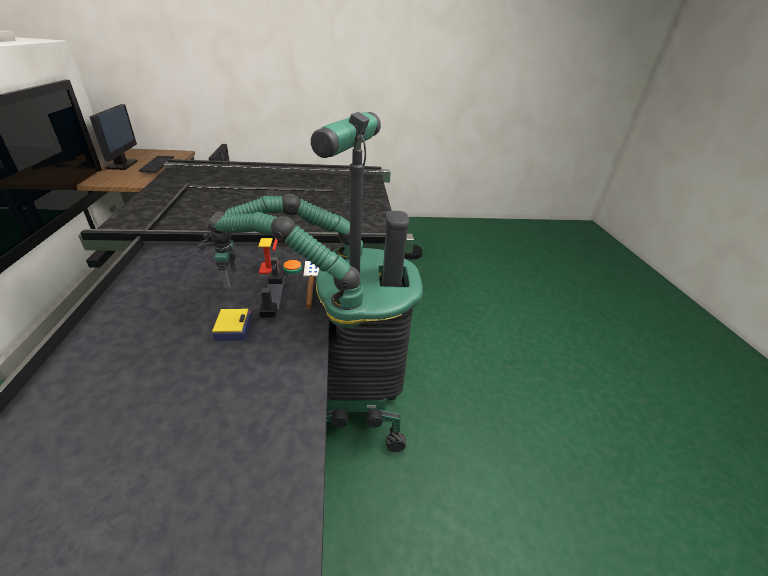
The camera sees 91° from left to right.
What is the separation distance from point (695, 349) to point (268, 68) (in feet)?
15.331

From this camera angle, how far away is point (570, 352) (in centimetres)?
300.2

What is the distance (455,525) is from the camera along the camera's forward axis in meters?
1.901

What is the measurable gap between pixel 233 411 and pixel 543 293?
3.132 m

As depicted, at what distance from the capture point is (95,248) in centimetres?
222.0

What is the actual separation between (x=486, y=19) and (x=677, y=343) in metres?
3.497

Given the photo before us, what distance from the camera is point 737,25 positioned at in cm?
332.2

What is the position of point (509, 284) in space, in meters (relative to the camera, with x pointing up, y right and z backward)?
(0.035, 1.242, -3.754)

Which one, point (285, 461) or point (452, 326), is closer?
point (285, 461)

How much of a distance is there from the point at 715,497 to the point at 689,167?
3134 millimetres

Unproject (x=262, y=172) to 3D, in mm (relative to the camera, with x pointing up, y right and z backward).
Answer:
(1005, -1057, -3302)

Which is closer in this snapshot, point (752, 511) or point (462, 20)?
point (752, 511)

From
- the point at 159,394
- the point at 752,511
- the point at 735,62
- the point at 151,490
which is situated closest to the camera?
the point at 151,490

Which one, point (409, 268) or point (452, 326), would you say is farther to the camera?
point (452, 326)

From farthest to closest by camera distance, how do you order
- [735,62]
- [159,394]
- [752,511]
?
[735,62] → [752,511] → [159,394]

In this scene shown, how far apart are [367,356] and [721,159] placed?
3.850 meters

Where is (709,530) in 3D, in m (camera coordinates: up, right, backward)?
(-1.255, 1.684, -1.963)

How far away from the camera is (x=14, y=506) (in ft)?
3.457

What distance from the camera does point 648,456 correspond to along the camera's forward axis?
2291 mm

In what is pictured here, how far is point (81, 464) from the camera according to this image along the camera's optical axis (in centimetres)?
116.1

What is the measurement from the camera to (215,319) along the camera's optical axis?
174.3cm

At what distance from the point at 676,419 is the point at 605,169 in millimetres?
3404

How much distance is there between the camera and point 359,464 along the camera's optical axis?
212.9 cm
